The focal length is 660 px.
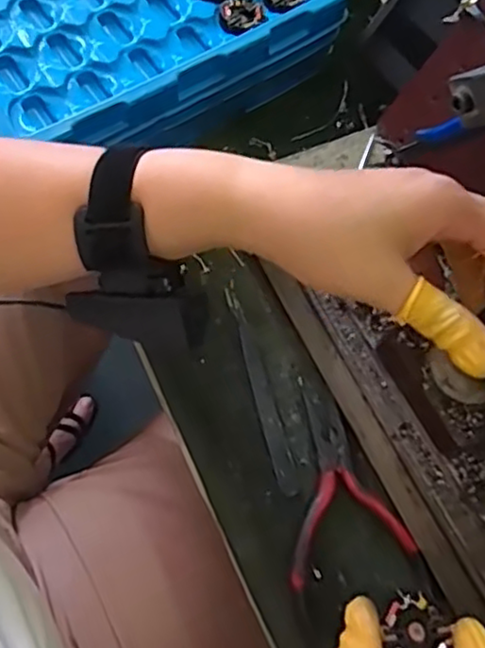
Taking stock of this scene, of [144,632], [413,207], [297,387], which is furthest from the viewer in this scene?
[144,632]

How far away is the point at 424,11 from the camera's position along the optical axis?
38.5cm

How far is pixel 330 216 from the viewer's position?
275 millimetres

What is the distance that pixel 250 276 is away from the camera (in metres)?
0.430

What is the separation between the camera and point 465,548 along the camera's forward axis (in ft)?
1.162

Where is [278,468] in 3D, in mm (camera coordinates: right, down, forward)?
(17, 75, 396)

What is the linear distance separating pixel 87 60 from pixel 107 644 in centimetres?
37.9

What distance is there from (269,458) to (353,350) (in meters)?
0.078

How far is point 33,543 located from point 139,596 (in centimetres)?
9.6

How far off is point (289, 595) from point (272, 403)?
9.4cm

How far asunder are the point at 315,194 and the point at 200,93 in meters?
0.169

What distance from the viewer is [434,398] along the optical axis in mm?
340

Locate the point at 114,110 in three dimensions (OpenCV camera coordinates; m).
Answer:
(-0.076, -0.128, 0.372)

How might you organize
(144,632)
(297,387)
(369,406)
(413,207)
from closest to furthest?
1. (413,207)
2. (369,406)
3. (297,387)
4. (144,632)

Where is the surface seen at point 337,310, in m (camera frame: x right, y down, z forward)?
(0.050, -0.011, 0.378)

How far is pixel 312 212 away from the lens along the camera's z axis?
0.906ft

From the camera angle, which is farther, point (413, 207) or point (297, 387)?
point (297, 387)

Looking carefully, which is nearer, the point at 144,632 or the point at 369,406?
the point at 369,406

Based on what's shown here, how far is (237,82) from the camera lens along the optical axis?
42.2 cm

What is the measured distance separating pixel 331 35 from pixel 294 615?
36.0 centimetres

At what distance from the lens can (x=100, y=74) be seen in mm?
390

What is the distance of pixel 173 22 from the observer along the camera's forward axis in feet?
1.363
